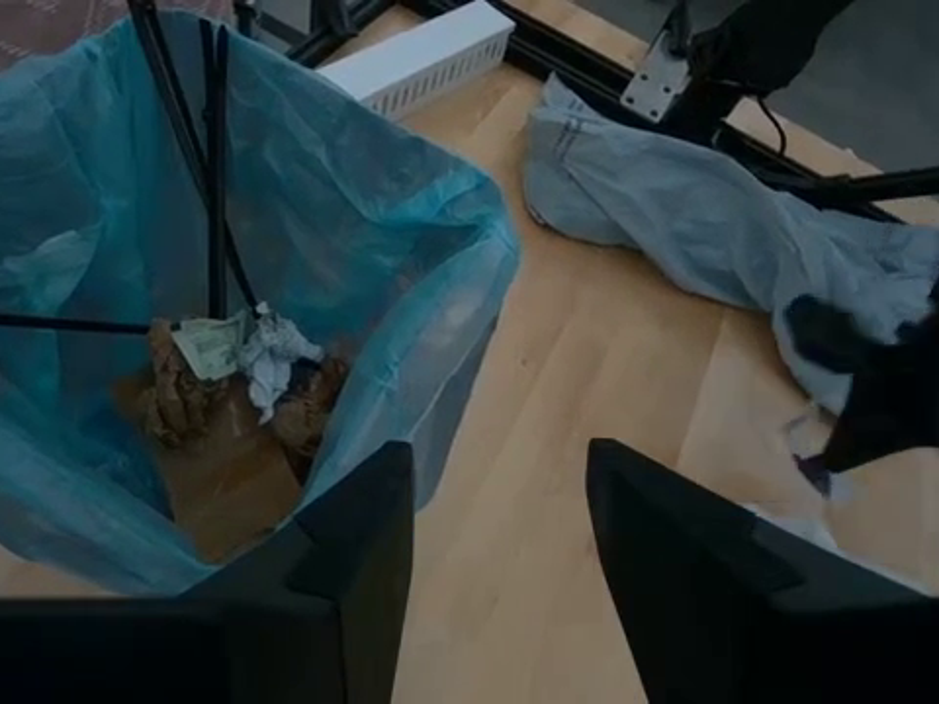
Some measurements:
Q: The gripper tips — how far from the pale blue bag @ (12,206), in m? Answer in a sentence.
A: Distance from the claw tips to the pale blue bag is estimated at 0.238 meters.
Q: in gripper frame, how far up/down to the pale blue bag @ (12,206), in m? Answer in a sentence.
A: The up/down offset of the pale blue bag @ (12,206) from the tool axis, in gripper coordinates, is 0.027 meters up.
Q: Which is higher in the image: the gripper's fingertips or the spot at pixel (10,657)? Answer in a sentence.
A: In the image, the gripper's fingertips appear higher than the spot at pixel (10,657).
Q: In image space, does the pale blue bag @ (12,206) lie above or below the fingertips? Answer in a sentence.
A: The pale blue bag @ (12,206) appears above the fingertips in the picture.
